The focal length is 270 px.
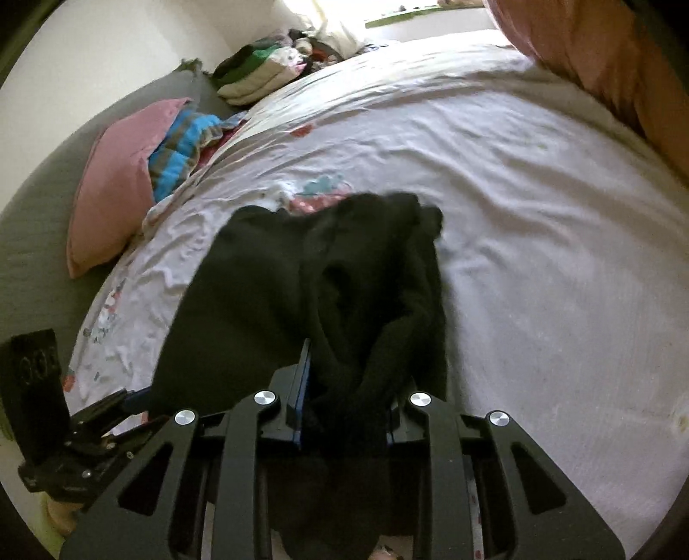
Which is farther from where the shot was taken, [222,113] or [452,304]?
[222,113]

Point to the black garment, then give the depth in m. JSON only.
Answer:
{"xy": [336, 276], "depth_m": 0.130}

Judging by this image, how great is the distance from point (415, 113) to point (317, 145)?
0.519 ft

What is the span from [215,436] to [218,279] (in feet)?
0.448

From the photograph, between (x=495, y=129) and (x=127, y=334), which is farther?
(x=127, y=334)

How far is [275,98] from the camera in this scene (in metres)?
1.057

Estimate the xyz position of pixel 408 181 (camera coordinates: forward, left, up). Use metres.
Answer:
(0.232, -0.062, 0.095)

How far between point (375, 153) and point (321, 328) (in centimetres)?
25.1

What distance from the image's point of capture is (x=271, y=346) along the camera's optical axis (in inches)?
5.26

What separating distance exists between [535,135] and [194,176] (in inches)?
26.78

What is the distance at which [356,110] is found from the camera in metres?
0.394

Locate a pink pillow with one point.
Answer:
(116, 181)

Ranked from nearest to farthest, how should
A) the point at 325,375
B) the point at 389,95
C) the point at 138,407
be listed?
1. the point at 325,375
2. the point at 138,407
3. the point at 389,95

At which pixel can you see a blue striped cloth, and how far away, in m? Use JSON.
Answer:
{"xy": [185, 147], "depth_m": 0.633}

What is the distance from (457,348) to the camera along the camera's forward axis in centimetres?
13.1

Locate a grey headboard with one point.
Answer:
(39, 203)

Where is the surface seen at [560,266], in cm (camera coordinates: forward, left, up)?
(12.4, -13.7, 1.0)

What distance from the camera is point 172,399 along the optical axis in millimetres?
125

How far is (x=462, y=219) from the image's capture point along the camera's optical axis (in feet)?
0.593

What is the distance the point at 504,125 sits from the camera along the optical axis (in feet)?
0.724

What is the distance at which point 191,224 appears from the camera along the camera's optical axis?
431 mm
